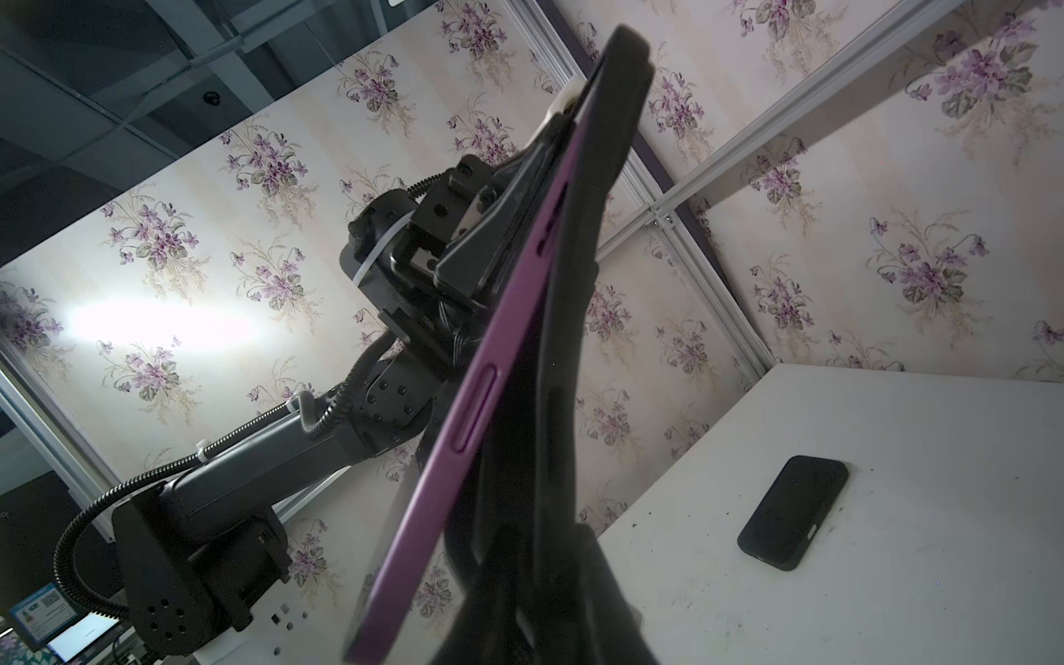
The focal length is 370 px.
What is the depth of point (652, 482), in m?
0.759
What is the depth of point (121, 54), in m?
1.827
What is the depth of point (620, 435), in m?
0.756
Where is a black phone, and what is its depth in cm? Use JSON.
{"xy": [777, 534], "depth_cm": 44.3}
